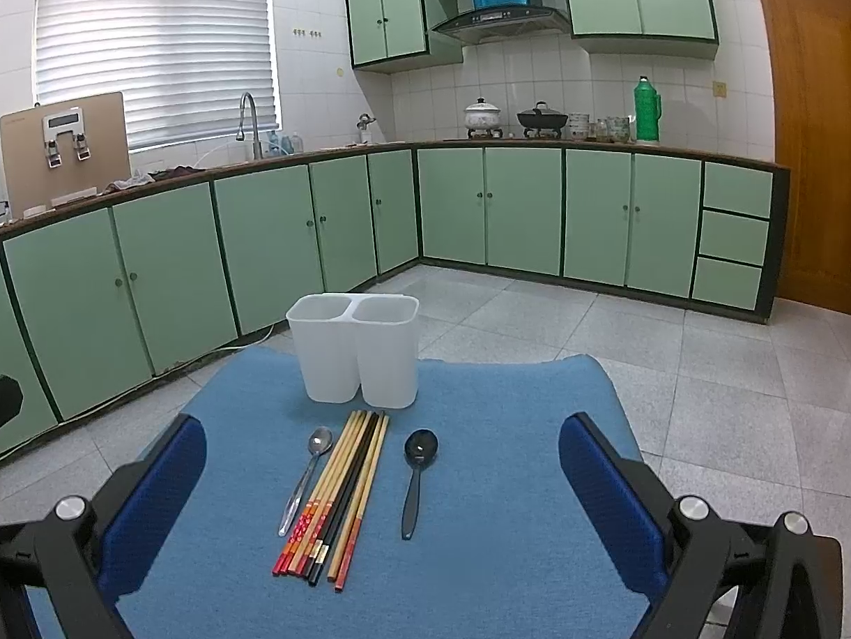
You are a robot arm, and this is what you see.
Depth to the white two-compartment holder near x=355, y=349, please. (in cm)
That's 49 cm.
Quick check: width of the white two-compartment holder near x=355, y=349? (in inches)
Close to 6 in.
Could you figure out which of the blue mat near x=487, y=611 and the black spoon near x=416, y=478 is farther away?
I'd go with the black spoon.
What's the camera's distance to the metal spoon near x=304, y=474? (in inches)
Maybe 16 in.
